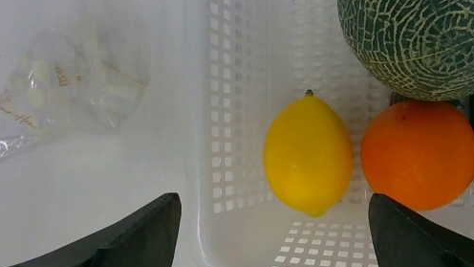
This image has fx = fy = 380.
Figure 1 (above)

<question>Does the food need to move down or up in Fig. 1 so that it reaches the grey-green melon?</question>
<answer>Up.</answer>
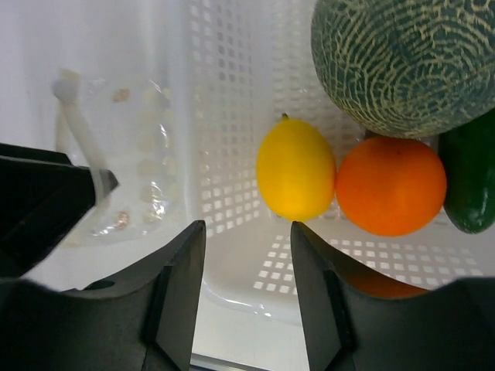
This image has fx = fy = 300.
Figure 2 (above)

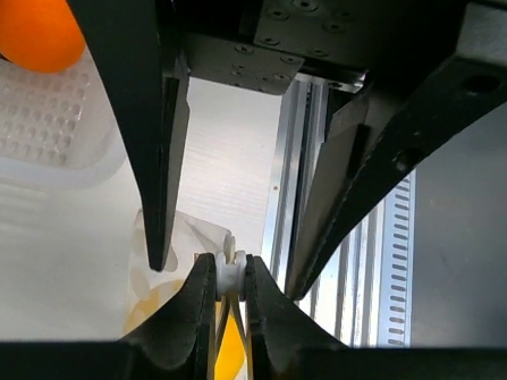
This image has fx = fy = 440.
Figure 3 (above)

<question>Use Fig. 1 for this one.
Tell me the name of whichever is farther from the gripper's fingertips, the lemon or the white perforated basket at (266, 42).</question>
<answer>The white perforated basket.</answer>
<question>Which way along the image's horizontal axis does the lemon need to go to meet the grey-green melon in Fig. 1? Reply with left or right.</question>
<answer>Right.</answer>
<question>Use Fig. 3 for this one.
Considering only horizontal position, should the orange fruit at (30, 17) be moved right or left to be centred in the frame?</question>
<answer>Right.</answer>
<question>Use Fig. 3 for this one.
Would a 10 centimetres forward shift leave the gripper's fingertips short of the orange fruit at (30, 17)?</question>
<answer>Yes.</answer>
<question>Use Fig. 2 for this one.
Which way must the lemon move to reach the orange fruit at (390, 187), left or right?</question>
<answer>Right.</answer>
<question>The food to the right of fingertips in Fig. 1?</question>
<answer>Yes.</answer>
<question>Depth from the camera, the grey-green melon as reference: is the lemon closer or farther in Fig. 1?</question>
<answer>Farther.</answer>
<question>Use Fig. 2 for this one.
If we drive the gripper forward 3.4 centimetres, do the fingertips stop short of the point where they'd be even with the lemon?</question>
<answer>Yes.</answer>
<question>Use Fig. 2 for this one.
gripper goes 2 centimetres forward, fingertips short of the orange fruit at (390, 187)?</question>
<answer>Yes.</answer>
